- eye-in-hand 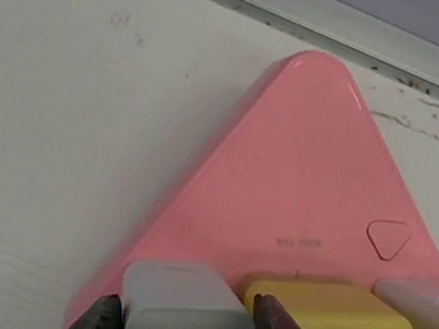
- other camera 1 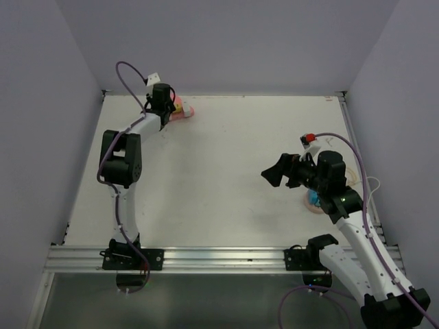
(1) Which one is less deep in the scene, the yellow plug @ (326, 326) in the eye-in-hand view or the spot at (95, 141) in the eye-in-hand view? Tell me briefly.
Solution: The yellow plug @ (326, 326) in the eye-in-hand view sits closer.
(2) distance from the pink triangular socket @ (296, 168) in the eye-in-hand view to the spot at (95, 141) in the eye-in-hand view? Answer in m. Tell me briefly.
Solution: About 0.081 m, straight-line.
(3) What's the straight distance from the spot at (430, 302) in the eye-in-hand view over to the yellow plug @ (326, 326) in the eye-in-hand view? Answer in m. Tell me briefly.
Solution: That's roughly 0.034 m.
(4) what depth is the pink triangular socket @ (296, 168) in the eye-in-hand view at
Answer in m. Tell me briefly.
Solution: Around 0.207 m.
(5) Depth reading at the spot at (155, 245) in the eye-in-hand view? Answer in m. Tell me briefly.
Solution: 0.196 m or so.
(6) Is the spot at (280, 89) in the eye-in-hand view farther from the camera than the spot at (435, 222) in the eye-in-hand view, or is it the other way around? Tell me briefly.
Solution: the spot at (435, 222) in the eye-in-hand view
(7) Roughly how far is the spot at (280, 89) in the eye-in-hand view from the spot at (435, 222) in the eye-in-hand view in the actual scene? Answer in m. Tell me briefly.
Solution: Around 0.097 m, point to point.
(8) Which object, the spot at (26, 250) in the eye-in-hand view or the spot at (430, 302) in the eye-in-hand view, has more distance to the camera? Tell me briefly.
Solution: The spot at (26, 250) in the eye-in-hand view is farther.
